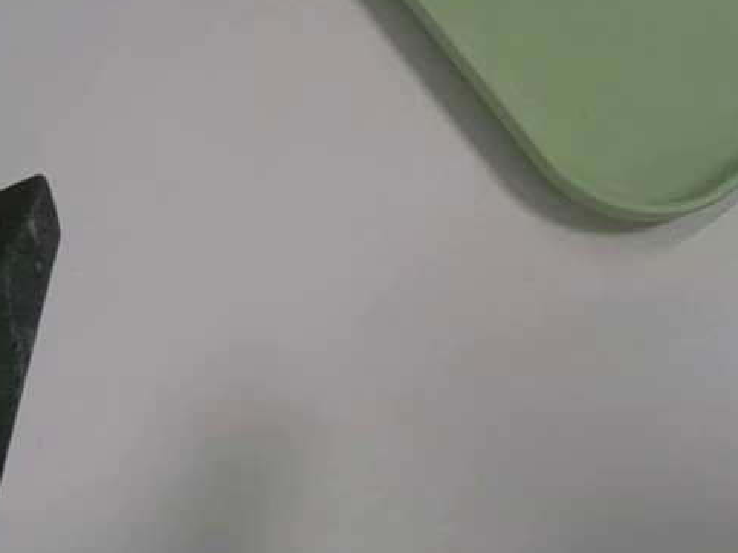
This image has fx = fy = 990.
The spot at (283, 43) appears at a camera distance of 0.28 meters.
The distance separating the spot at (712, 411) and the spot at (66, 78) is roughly 0.19 meters.
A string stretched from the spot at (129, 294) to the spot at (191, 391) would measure 0.03 meters.
